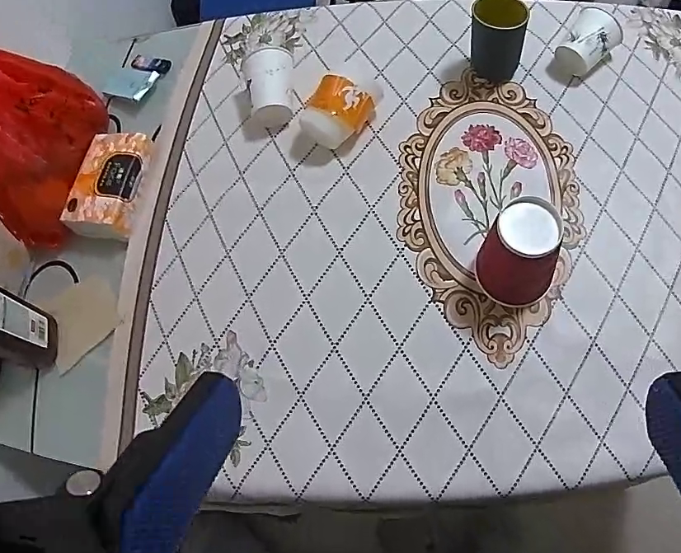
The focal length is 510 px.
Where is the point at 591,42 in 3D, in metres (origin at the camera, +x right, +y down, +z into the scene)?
(0.311, -0.297, 0.536)

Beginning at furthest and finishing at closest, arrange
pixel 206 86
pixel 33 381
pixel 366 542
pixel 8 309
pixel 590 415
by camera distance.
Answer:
pixel 366 542, pixel 206 86, pixel 33 381, pixel 8 309, pixel 590 415

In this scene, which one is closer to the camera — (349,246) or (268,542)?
(349,246)

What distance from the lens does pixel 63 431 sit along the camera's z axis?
540mm

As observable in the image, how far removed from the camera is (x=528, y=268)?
1.385 feet

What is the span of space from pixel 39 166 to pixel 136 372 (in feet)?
0.967

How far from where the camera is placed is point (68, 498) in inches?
2.90

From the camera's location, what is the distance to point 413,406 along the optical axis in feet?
1.575

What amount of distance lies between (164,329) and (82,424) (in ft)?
0.538

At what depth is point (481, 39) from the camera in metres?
0.539

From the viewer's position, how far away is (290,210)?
0.581 metres

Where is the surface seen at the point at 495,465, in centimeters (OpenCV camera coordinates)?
(14.0, 18.3, 44.4)

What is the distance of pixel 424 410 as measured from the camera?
0.477 meters

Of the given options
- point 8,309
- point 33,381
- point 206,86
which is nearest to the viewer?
point 8,309

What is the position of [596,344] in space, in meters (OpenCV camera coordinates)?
(0.255, 0.074, 0.465)

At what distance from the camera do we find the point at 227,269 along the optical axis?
570 mm

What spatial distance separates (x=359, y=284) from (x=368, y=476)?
0.649 ft

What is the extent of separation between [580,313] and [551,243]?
12.0 cm

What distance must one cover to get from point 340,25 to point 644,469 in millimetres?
692

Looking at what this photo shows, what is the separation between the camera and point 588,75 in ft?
1.906

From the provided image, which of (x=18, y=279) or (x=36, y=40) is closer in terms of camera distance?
(x=18, y=279)

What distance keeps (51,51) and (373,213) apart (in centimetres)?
67.1
